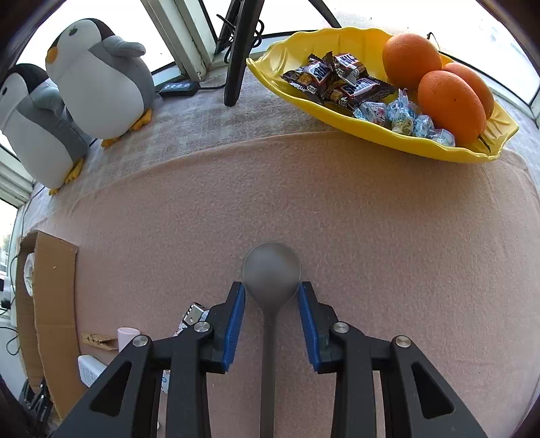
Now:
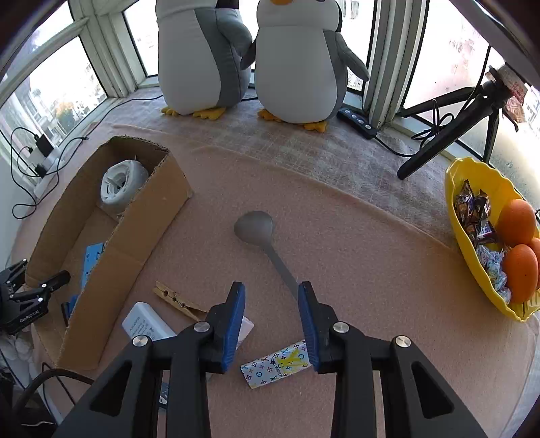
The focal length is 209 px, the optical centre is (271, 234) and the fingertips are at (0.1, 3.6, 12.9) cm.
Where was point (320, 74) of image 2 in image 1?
[108, 83]
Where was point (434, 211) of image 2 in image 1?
[284, 107]
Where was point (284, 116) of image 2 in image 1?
[114, 134]
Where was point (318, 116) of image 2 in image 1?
[137, 113]
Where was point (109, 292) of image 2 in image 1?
[63, 359]
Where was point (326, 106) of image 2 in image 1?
[135, 101]
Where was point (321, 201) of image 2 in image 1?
[151, 185]
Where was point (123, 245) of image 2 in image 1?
[50, 319]
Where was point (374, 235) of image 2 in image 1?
[206, 181]
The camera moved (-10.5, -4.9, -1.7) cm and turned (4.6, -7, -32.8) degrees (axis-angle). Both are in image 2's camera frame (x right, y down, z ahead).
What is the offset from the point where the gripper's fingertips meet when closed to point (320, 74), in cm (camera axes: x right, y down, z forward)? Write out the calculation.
In image 1: (108, 83)
Lens distortion: too large to triangulate
Estimated depth ~ 18.4 cm
Right of the camera ~ 5.7 cm
Down from the camera ~ -18.5 cm
From the fingertips = (right, down, depth) - fingertips = (5.7, -18.5, 18.4) - (0.1, 3.6, 12.9) = (5.6, -22.1, 5.5) cm
Would closing now pinch that exact spot? no
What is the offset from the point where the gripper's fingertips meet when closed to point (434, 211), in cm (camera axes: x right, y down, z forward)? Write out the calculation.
In image 1: (284, 107)
Lens distortion: too large to triangulate
Estimated depth ~ 19.6 cm
Right of the camera ~ 20.0 cm
Down from the camera ~ -2.8 cm
From the fingertips = (right, down, depth) - fingertips = (20.0, -2.8, 19.6) - (0.1, 3.6, 12.9) = (19.9, -6.4, 6.7) cm
Would closing now pinch that exact spot? no
